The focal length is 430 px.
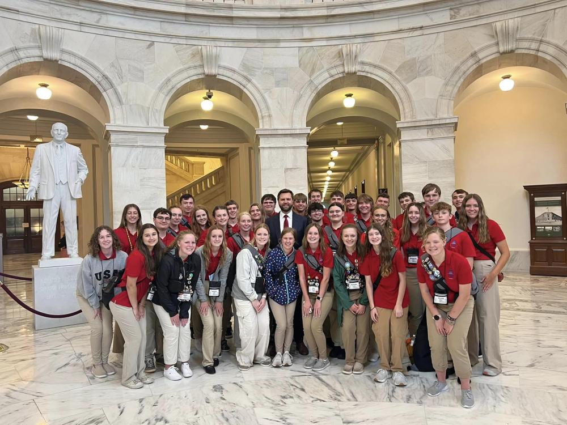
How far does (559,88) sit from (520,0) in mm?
2743

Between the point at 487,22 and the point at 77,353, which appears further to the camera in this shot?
the point at 487,22

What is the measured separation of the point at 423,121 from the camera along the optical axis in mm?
8672

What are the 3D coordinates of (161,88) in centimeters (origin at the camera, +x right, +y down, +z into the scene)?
(-247, -251, 873)

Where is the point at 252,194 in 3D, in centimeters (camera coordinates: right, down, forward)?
(-104, -62, 1448)

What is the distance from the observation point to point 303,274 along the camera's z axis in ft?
15.2

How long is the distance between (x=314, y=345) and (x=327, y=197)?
1601 inches

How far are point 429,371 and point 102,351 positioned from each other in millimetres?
3400

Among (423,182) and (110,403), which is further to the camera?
(423,182)

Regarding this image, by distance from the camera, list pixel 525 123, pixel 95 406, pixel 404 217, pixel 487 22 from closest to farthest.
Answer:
pixel 95 406
pixel 404 217
pixel 487 22
pixel 525 123

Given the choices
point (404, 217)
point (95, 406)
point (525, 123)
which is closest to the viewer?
point (95, 406)

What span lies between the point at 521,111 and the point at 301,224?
808cm

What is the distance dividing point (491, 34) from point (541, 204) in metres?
4.04

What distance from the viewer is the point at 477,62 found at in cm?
858

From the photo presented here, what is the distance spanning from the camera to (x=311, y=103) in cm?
927

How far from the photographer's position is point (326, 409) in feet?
12.0

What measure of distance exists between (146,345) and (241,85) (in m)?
6.10

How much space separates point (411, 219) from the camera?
4445 millimetres

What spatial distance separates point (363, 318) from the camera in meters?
4.37

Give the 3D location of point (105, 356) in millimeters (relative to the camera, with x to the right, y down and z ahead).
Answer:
(-1879, 1515, 4543)

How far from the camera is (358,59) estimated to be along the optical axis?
9.03 m

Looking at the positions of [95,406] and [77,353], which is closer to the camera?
[95,406]

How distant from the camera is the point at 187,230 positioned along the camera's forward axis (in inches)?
170
